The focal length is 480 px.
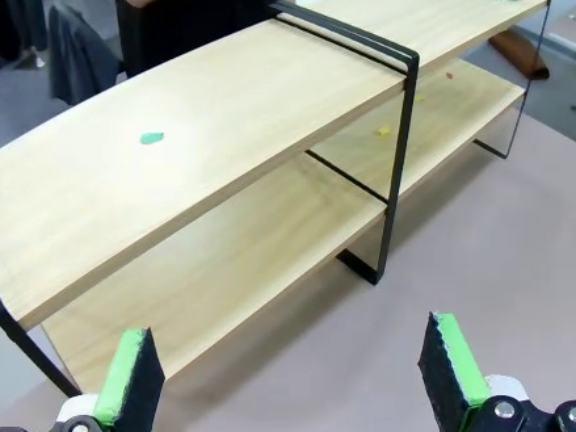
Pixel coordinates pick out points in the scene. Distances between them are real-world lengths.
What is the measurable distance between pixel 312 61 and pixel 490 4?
0.314 metres

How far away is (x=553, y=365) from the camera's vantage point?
572mm

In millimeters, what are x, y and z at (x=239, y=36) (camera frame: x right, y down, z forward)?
(-54, -199, 502)

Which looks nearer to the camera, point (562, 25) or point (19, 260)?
point (19, 260)

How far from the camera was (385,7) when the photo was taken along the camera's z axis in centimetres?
55.2

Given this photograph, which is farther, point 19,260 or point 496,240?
point 496,240

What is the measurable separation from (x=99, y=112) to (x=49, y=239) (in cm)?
15.3

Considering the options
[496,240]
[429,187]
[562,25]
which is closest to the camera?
[496,240]

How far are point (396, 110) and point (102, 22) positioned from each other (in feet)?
10.112

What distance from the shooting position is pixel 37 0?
276.7 centimetres

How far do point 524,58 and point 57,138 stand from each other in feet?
8.543

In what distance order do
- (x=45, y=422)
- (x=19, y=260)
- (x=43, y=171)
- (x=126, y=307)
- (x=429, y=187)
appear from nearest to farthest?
1. (x=19, y=260)
2. (x=43, y=171)
3. (x=126, y=307)
4. (x=45, y=422)
5. (x=429, y=187)

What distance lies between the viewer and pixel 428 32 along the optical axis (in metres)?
0.503

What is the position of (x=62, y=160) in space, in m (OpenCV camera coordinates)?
(-0.187, -0.045, 0.364)

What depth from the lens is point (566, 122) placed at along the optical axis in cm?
223.2

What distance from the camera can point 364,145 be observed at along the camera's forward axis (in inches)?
25.58

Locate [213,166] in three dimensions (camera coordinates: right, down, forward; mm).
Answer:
(-56, -37, 352)

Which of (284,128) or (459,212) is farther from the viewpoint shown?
(459,212)

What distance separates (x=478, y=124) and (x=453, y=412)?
65.6cm

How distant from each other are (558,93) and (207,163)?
2748mm

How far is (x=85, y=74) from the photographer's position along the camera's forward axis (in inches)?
78.63

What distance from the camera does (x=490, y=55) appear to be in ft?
7.495

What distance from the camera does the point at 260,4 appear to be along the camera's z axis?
33.57 inches
